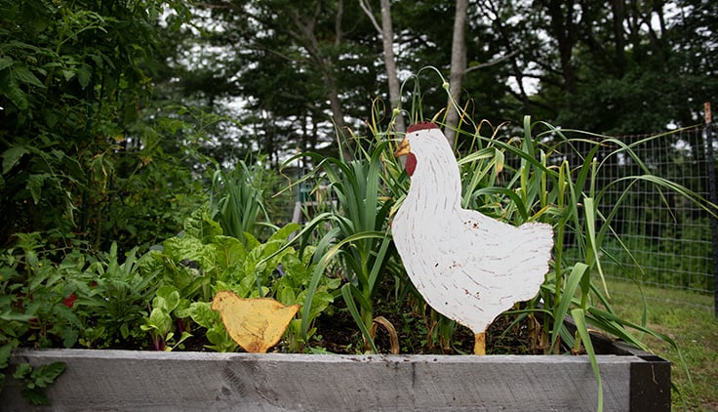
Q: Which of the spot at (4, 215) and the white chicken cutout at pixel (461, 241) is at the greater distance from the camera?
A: spot at (4, 215)
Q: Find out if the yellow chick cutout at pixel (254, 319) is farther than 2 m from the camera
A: No
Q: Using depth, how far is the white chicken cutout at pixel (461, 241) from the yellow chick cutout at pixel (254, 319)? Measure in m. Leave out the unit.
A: 0.43
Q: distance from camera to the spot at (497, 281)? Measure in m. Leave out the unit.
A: 1.10
